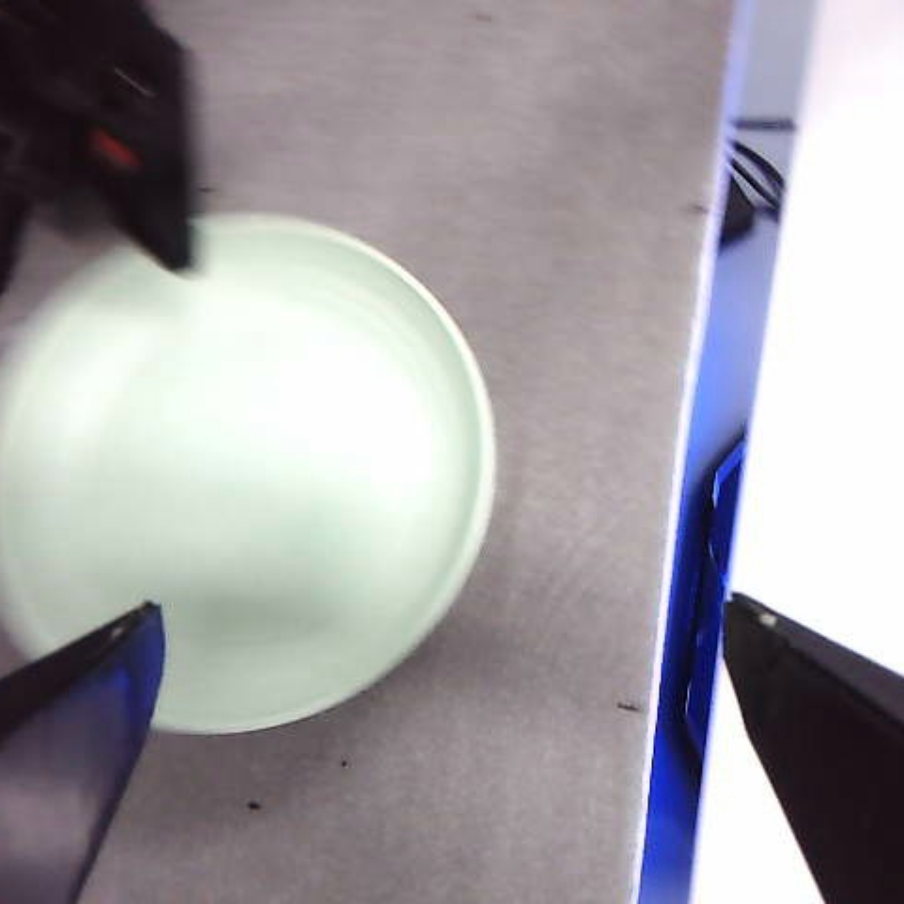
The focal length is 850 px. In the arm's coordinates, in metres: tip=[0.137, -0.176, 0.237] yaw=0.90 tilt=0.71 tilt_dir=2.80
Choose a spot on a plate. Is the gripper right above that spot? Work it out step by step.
Plate: at (236, 473)
Spot straight below the gripper: (609, 701)
Gap right in the picture ≈ -0.142 m
Gap up in the picture ≈ 0.092 m
Picture right, in the arm's axes = (cos(yaw), sin(yaw)) = (cos(0.90), sin(0.90)) = (0.622, 0.783)
Picture up, in the arm's axes = (-sin(yaw), cos(yaw)) = (-0.783, 0.622)
Move = gap right × picture right + gap up × picture up = -0.142 × (0.622, 0.783) + 0.092 × (-0.783, 0.622) = (-0.160, -0.054) m
Goal = tip + move = (0.137, -0.176) + (-0.160, -0.054) = (-0.023, -0.230) m
Distance to move = √((-0.160)² + (-0.054)²) = 0.169 m
Lined up (within 0.02 m)? 0.169 ≥ 0.02, so no
